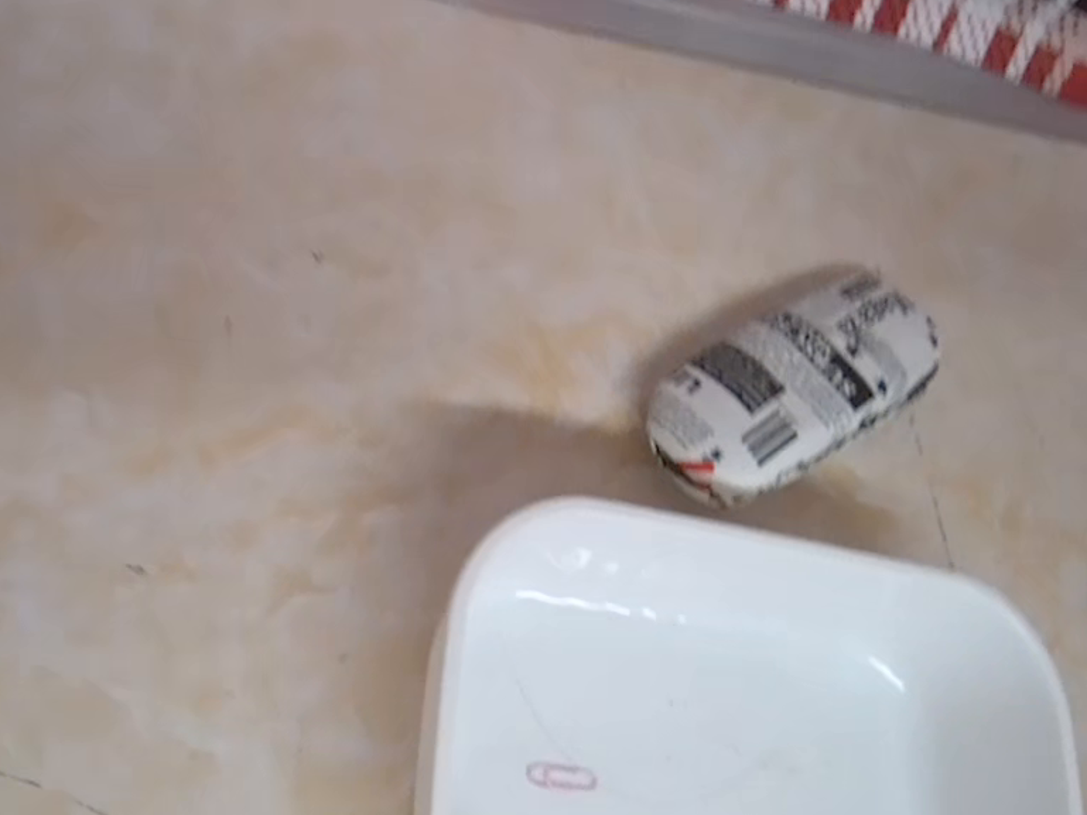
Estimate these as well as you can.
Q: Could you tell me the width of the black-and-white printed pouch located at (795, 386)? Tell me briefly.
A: The black-and-white printed pouch located at (795, 386): about 6.5 cm.
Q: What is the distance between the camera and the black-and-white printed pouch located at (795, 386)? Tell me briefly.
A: Its depth is about 39.4 cm.
